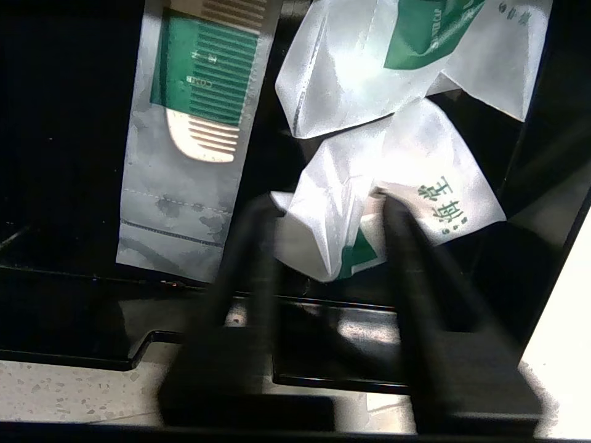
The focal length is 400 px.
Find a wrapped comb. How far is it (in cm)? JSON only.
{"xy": [192, 123], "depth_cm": 13.2}
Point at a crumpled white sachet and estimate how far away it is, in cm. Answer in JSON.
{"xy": [321, 227], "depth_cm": 11.4}
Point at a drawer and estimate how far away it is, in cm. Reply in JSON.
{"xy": [554, 123], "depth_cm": 11.9}
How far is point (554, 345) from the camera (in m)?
0.187
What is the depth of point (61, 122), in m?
0.138
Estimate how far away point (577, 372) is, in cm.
19.3
